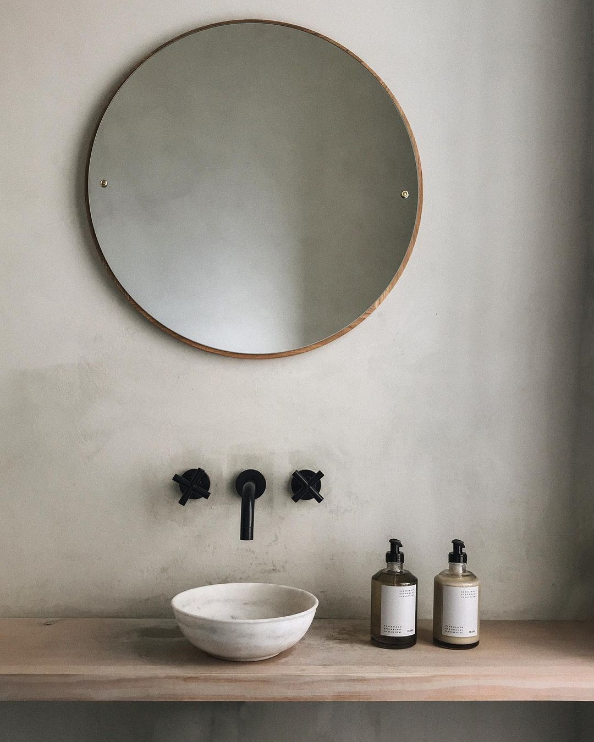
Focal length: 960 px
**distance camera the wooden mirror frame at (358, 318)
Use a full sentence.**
Relative to the camera, the wooden mirror frame at (358, 318) sits at a depth of 5.5 feet.

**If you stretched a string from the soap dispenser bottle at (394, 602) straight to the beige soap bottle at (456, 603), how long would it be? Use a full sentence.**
In the real scene, the soap dispenser bottle at (394, 602) and the beige soap bottle at (456, 603) are separated by 0.3 feet, point to point.

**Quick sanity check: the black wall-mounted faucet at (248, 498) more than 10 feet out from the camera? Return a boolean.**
False

